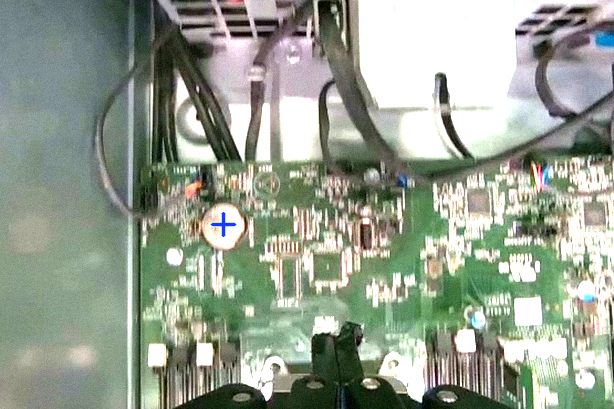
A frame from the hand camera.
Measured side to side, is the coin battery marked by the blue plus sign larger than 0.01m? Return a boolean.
True

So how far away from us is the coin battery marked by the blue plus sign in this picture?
0.204m

